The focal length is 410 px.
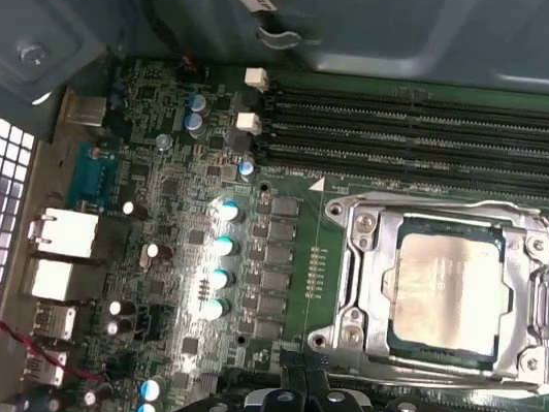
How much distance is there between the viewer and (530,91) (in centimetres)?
17.9

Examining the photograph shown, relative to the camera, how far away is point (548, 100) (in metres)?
0.177

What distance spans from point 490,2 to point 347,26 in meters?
0.051

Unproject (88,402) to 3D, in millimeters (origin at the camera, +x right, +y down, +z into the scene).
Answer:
(-75, 79, 163)

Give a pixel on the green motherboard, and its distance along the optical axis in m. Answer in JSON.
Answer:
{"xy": [290, 260], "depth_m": 0.174}

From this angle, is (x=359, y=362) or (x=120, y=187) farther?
(x=120, y=187)

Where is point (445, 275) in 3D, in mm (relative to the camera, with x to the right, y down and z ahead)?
(69, 28, 162)

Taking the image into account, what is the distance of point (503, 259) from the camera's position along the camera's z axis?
16.3 centimetres

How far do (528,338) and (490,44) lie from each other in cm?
11.5

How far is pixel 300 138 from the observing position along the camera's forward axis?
0.603ft

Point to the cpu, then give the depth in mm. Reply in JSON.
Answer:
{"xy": [445, 292], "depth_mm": 161}

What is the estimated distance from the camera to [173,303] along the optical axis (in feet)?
0.586

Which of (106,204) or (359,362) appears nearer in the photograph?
(359,362)

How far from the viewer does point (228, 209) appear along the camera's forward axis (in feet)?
0.575

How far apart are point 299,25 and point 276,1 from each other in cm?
1.7

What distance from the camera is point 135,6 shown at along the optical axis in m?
0.157

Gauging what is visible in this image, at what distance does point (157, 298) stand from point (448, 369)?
0.410 feet

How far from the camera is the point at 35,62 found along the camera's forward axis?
0.129 meters
